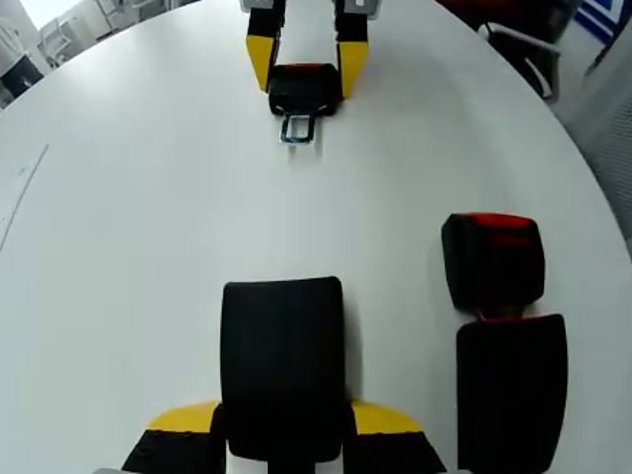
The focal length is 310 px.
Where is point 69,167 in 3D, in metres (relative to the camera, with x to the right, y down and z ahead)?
(-0.234, -0.072, 0.220)

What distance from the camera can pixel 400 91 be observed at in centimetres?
22.1

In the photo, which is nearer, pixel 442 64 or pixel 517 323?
pixel 517 323

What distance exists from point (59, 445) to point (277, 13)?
1.063 ft

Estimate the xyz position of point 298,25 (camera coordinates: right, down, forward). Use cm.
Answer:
(-1.3, -25.5, 30.4)

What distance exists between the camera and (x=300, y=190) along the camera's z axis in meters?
0.18

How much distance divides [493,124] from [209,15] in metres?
0.44

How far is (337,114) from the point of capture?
209 millimetres

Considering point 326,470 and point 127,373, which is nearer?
point 326,470

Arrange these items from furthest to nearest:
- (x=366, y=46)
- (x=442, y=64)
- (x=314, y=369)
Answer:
(x=442, y=64)
(x=366, y=46)
(x=314, y=369)

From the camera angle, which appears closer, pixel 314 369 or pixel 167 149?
pixel 314 369

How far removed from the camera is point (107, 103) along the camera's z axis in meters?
0.27

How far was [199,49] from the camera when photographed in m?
0.30

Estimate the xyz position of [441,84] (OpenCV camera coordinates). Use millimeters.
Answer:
(111, -132, 226)

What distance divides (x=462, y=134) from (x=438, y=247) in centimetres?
9.7

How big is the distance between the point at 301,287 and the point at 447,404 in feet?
0.29

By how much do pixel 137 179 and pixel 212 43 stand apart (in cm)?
21.8

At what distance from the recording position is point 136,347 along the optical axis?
0.14 meters

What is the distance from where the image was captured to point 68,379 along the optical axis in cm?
12.6

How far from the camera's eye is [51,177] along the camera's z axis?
21.9cm

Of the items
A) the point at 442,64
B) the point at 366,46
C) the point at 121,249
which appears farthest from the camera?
the point at 442,64

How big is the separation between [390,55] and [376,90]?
69 millimetres

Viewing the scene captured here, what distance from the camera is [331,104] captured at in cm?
20.3
